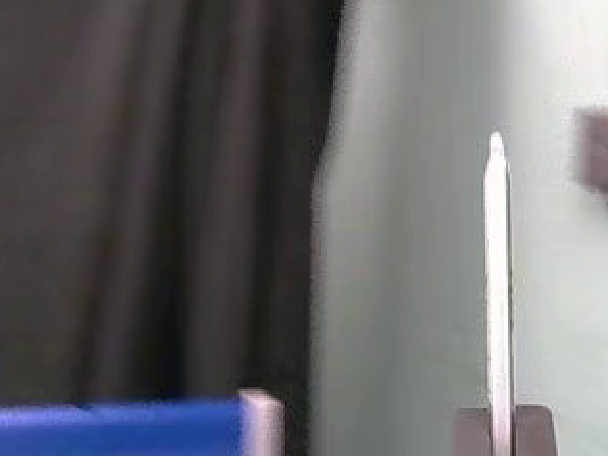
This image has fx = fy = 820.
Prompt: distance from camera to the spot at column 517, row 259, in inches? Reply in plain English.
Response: The spot at column 517, row 259 lies at roughly 41.8 in from the camera.

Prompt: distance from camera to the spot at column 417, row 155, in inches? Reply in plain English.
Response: The spot at column 417, row 155 lies at roughly 51.9 in from the camera.

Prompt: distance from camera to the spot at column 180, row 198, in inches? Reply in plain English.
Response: The spot at column 180, row 198 lies at roughly 48.2 in from the camera.

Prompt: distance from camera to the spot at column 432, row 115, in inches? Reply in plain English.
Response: The spot at column 432, row 115 lies at roughly 50.4 in from the camera.

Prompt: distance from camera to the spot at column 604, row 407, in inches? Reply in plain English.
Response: The spot at column 604, row 407 lies at roughly 35.6 in from the camera.

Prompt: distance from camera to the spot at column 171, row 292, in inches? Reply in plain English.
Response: The spot at column 171, row 292 lies at roughly 48.7 in from the camera.

